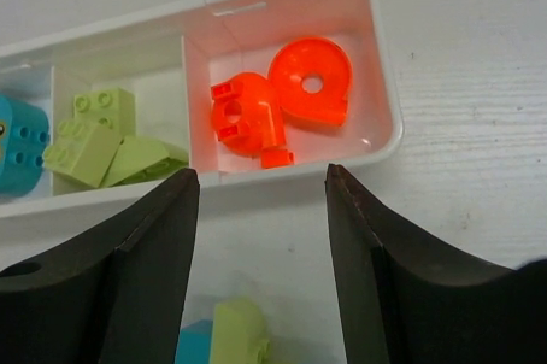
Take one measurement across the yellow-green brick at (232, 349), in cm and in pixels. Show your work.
Real size ~ 2.7 cm
Edge pixels: (212, 348), (267, 353)
Size in the image = sqrt((267 - 212)**2 + (353 - 348)**2) = 55 px
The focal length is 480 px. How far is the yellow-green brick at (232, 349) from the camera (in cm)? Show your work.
Depth = focal length * real size / size in the image = 480 * 2.7 / 55 = 23.6 cm
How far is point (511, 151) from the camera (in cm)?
25.0
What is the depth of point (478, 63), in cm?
26.4
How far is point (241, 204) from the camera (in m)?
0.280
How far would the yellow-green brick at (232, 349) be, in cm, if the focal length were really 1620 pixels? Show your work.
Depth = focal length * real size / size in the image = 1620 * 2.7 / 55 = 79.5 cm
